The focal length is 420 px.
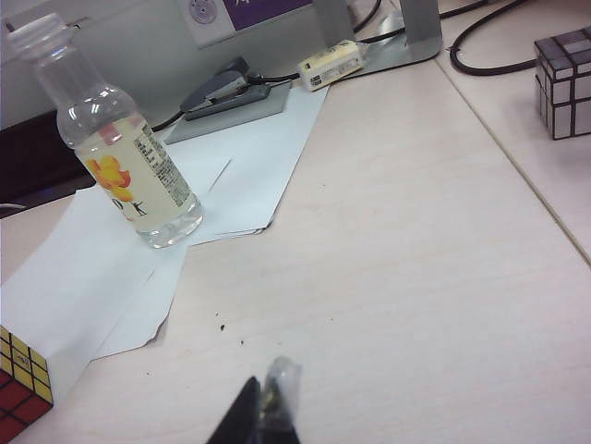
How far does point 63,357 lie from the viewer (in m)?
0.330

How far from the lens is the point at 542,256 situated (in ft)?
0.813

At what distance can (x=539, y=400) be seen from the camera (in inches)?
7.54

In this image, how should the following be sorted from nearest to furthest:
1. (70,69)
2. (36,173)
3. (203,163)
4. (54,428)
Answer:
1. (54,428)
2. (70,69)
3. (203,163)
4. (36,173)

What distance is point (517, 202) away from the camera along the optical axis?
28.7 cm

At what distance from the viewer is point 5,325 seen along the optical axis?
394 millimetres

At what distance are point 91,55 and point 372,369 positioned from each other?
608 mm

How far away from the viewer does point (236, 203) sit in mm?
412

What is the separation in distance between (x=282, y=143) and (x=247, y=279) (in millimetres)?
203

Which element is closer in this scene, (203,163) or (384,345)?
(384,345)

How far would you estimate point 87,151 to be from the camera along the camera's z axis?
0.335m

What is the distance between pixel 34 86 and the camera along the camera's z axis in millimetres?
641

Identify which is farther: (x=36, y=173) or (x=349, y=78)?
(x=36, y=173)

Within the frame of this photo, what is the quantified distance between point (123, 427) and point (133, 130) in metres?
0.219

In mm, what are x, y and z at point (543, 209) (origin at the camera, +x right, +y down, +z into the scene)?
(157, -7, 274)

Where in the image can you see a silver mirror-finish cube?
(563, 81)

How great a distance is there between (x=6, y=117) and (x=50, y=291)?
420 mm

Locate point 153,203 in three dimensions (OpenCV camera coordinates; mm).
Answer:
(-129, -15, 369)
